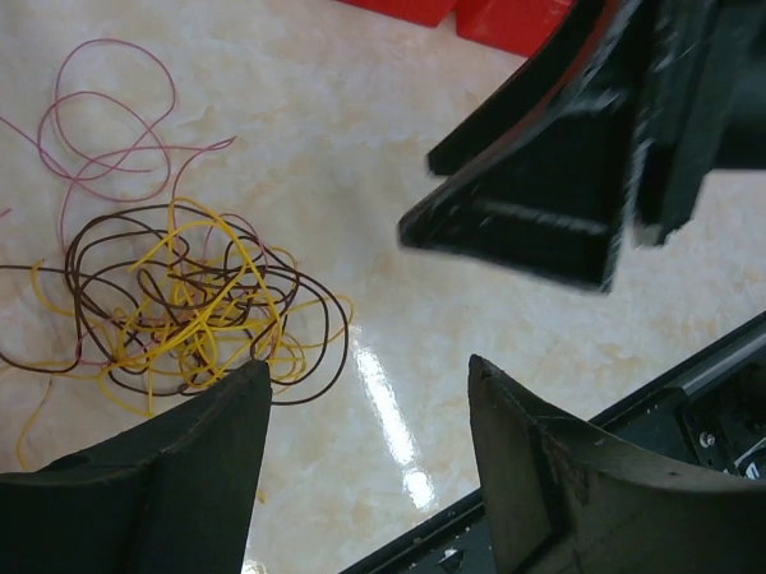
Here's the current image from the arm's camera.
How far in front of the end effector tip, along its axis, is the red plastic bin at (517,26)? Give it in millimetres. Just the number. 340
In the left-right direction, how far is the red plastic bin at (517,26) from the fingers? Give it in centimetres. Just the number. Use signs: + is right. 11.7
